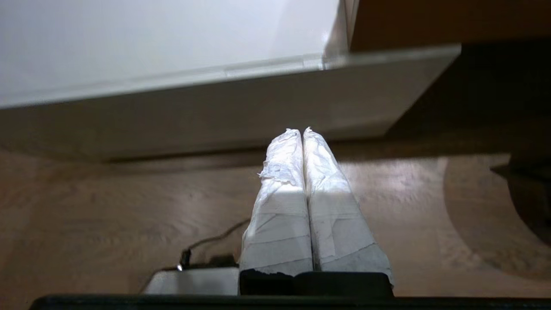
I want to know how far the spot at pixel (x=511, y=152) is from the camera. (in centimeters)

88.3

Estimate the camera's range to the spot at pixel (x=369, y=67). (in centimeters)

42.5

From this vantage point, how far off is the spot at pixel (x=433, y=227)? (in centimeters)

87.8

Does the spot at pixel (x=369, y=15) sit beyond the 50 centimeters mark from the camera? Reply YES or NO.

NO

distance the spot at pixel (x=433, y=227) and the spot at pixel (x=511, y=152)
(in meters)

0.348

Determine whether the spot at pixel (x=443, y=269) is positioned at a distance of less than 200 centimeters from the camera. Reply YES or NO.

YES

